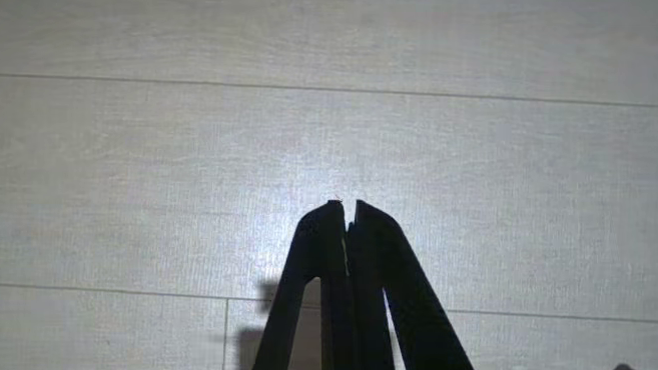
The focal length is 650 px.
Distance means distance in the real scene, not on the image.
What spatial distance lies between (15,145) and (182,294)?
0.689ft

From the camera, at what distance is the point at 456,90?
2.015 feet

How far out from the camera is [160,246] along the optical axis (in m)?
0.58

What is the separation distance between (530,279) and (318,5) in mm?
316

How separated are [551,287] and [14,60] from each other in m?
0.54

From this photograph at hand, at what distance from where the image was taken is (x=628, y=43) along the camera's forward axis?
0.62m

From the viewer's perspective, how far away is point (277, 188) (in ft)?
1.96

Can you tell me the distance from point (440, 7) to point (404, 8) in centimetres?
3.3

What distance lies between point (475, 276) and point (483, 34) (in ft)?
0.73

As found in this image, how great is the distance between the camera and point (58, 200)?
588mm

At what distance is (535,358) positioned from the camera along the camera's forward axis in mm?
580

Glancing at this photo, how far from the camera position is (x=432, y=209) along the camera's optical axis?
0.60 meters

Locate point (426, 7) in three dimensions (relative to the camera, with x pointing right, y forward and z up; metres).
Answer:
(0.088, 0.625, 0.162)

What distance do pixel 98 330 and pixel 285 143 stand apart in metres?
0.24

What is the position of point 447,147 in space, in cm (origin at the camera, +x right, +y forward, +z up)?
(10.7, 60.6, 3.3)

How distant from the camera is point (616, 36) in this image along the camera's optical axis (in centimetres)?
62.6

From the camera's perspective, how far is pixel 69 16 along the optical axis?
61.5 centimetres

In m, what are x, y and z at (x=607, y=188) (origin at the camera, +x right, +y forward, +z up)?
(0.251, 0.605, -0.004)
